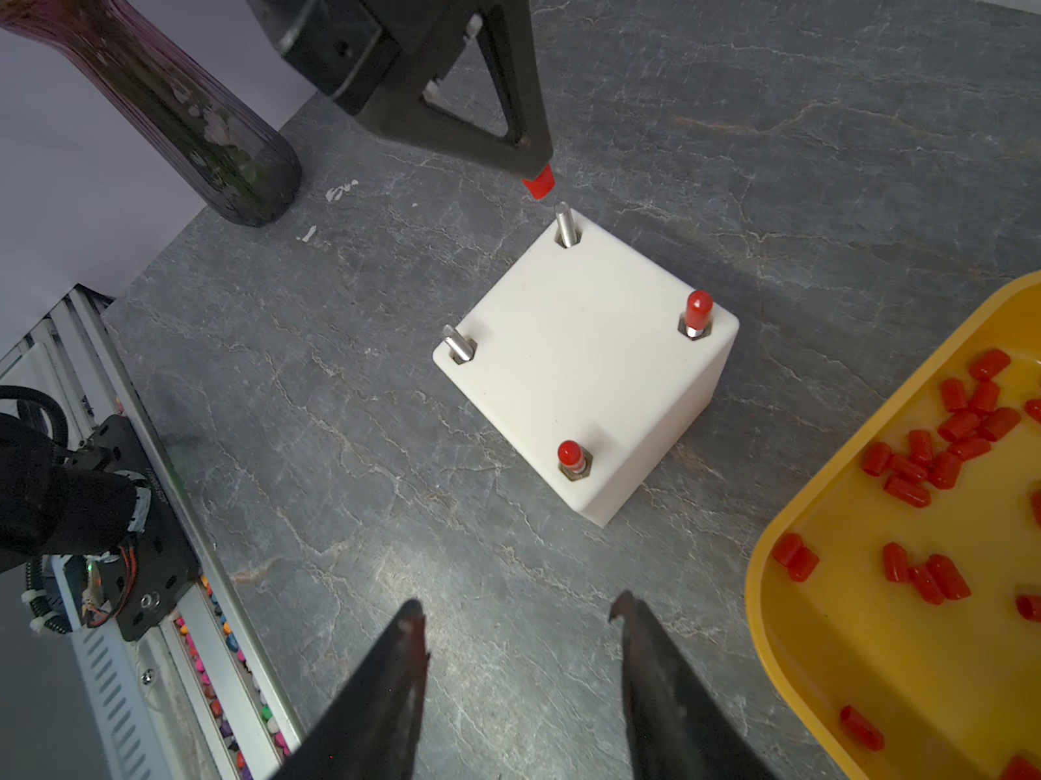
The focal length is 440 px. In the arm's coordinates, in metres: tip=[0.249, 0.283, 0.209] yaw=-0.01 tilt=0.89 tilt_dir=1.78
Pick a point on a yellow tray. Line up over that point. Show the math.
Yellow tray: pixel (977, 686)
Where the gripper would land: (602, 595)
Offset right in the picture ≈ 0.177 m
Offset up in the picture ≈ -0.034 m
Picture right, in the arm's axes = (cos(yaw), sin(yaw)) = (cos(-0.01), sin(-0.01)) = (1.000, -0.010)
Picture up, in the arm's axes = (-sin(yaw), cos(yaw)) = (0.010, 1.000)
Move = offset right × picture right + offset up × picture up = 0.177 × (1.000, -0.010) + (-0.034) × (0.010, 1.000) = (0.177, -0.036) m
Target = tip + move = (0.249, 0.283) + (0.177, -0.036) = (0.426, 0.247) m
Distance to move = √(0.177² + (-0.036)²) = 0.181 m
Lined up before the move (within 0.02 m)? 0.181 ≥ 0.02, so no
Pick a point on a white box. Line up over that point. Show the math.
White box: pixel (587, 369)
Where the gripper would land: (602, 595)
Offset right in the picture ≈ 0.008 m (measured in the arm's xy plane; from this camera angle, the point appears left of the landing spot)
Offset up in the picture ≈ 0.094 m
Picture right, in the arm's axes = (cos(yaw), sin(yaw)) = (cos(-0.01), sin(-0.01)) = (1.000, -0.010)
Picture up, in the arm's axes = (-sin(yaw), cos(yaw)) = (0.010, 1.000)
Move = offset right × picture right + offset up × picture up = 0.008 × (1.000, -0.010) + 0.094 × (0.010, 1.000) = (0.009, 0.094) m
Target = tip + move = (0.249, 0.283) + (0.009, 0.094) = (0.258, 0.377) m
Distance to move = √(0.009² + 0.094²) = 0.094 m
Lined up before the move (within 0.02 m)? 0.094 ≥ 0.02, so no
